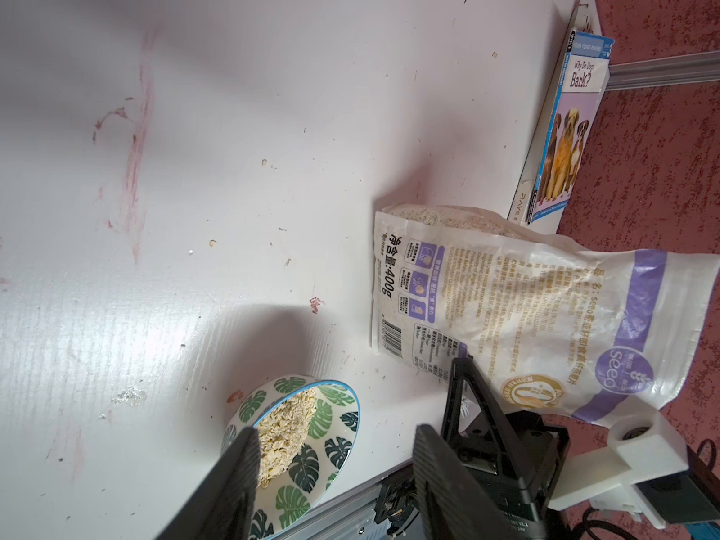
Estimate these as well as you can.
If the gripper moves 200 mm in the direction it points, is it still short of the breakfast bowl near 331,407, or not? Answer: No
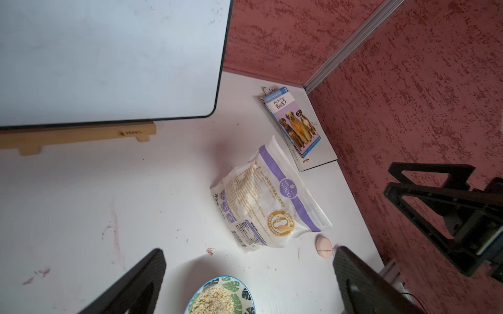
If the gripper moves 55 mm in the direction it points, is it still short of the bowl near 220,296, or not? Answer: Yes
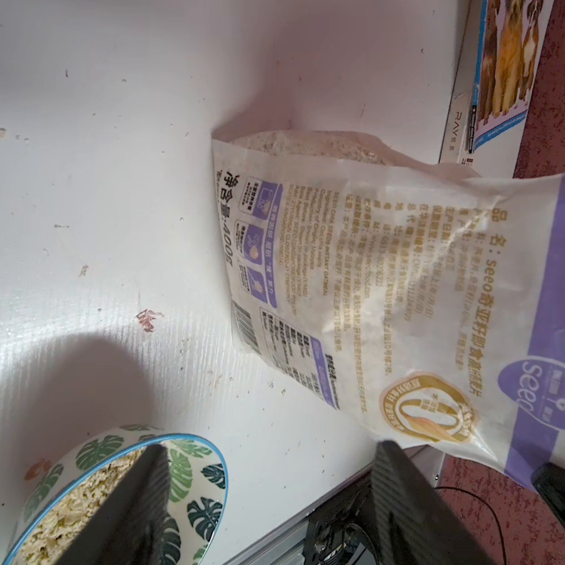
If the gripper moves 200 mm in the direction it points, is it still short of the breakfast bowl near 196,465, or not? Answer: No
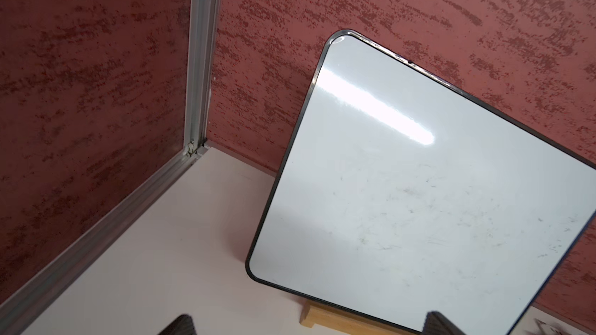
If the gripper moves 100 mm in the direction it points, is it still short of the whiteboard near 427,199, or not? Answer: Yes
